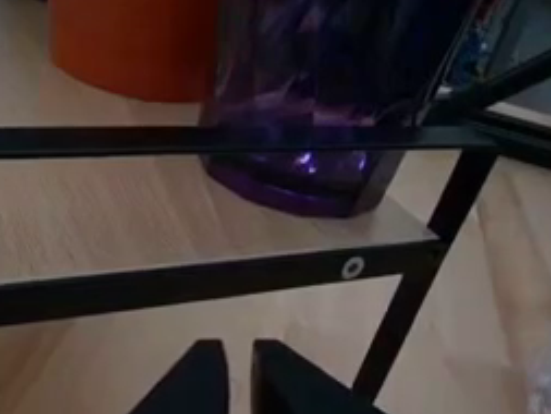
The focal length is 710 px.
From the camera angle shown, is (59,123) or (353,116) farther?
(59,123)

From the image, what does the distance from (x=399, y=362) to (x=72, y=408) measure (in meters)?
0.194

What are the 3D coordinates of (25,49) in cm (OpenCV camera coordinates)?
(-10.1, -6.4, 27.9)

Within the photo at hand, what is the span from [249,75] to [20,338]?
22.2 cm

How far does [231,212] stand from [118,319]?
201 mm

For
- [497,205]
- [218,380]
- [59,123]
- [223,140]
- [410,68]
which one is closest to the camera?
[218,380]

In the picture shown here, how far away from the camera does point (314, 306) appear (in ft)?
1.426

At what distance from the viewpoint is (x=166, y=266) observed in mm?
173

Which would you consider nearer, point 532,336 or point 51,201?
point 51,201

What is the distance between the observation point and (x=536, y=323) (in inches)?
19.44

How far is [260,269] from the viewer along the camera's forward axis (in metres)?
0.189

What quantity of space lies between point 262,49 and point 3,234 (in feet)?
0.277

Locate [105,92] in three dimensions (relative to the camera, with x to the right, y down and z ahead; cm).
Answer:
(-6.5, -4.3, 26.4)

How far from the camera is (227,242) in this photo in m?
0.190

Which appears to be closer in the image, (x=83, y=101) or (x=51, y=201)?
(x=51, y=201)

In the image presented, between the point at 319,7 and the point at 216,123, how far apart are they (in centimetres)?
4.9

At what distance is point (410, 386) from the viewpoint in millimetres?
401

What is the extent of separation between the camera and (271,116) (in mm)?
201

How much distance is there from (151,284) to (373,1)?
8.8cm

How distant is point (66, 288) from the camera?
0.158 meters

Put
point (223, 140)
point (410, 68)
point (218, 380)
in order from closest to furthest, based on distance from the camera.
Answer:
1. point (218, 380)
2. point (223, 140)
3. point (410, 68)

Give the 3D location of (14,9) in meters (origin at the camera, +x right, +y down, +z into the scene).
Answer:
(-0.119, -0.090, 0.315)

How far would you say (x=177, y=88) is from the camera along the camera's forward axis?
0.270 meters
